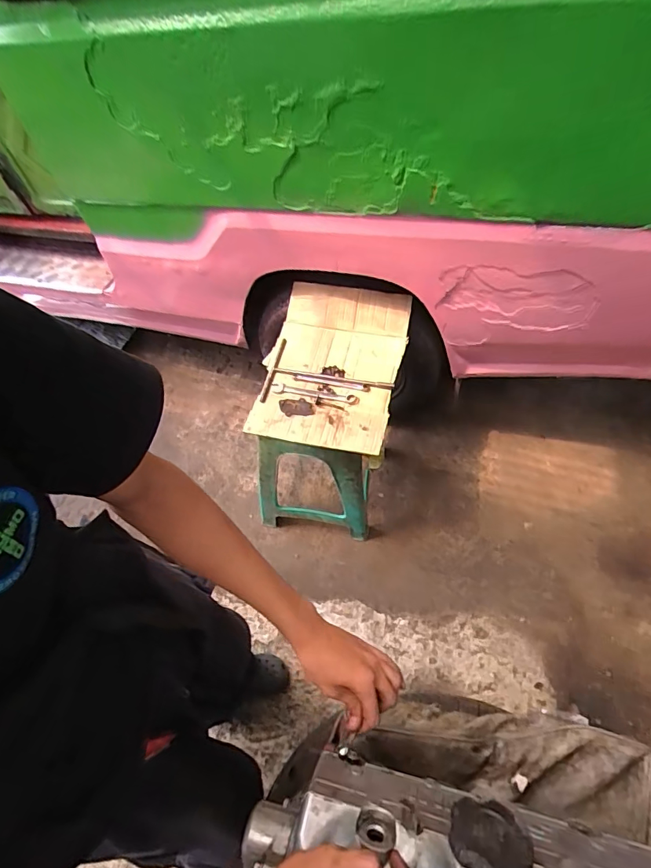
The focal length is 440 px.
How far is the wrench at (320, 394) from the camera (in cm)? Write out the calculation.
Opposite edges: (273, 386), (359, 399)
True span parallel to the image plane ~ 20.6 cm
Span in pixels = sqrt((359 - 273)**2 + (399 - 386)**2) = 87 px
Distance from the camera = focal length * true span / span in pixels = 440 * 20.6 / 87 = 104.2 cm
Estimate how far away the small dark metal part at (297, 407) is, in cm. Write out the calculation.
Opposite edges: (279, 408), (313, 406)
True span parallel to the image plane ~ 7.9 cm
Span in pixels = sqrt((313 - 279)**2 + (408 - 406)**2) = 34 px
Distance from the camera = focal length * true span / span in pixels = 440 * 7.9 / 34 = 102.2 cm
